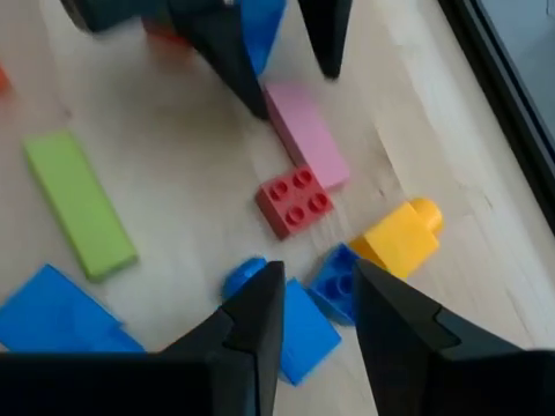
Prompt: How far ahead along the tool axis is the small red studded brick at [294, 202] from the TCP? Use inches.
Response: Approx. 3.8 in.

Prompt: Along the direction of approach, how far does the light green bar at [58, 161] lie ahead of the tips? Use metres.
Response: Roughly 0.081 m.

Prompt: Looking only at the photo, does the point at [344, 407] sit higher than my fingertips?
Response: Nope.

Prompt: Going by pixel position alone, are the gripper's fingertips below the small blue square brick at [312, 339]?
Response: Nope.

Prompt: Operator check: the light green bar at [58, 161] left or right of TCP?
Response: The light green bar at [58, 161]? left.

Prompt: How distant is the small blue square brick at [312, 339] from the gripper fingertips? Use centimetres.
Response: 7.5 cm in a straight line.

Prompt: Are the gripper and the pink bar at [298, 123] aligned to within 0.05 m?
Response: yep

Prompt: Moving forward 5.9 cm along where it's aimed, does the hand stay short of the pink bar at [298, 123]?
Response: yep

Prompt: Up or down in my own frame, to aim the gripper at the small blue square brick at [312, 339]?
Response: Go down.

